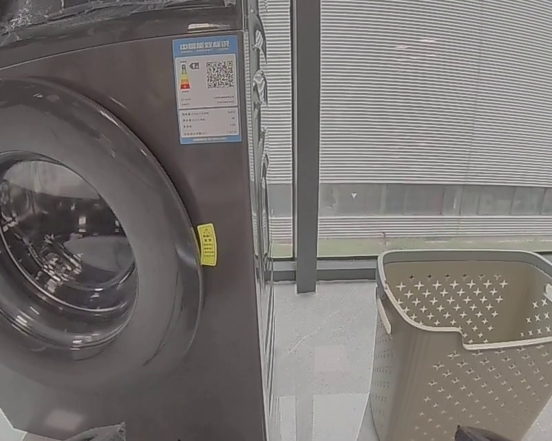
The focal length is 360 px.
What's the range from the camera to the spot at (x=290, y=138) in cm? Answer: 105.7
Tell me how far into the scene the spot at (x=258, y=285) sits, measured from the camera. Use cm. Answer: 45.0
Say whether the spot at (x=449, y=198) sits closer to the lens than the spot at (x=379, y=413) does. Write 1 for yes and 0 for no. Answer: 0
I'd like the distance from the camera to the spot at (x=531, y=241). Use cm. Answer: 127.3
